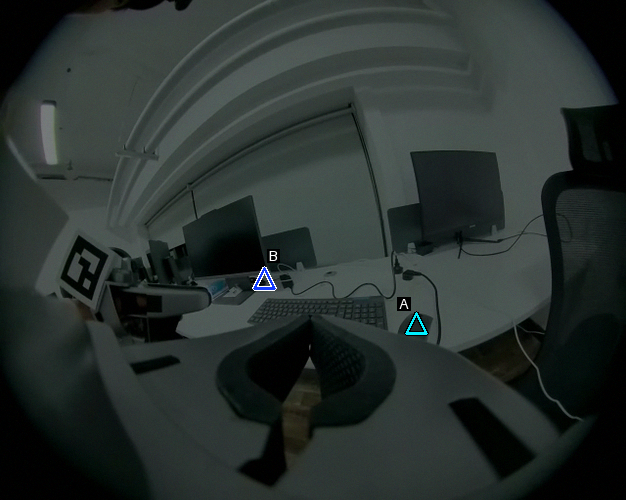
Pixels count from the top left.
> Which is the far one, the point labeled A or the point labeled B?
The point labeled B.
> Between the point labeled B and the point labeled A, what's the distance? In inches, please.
Approx. 31.2 inches.
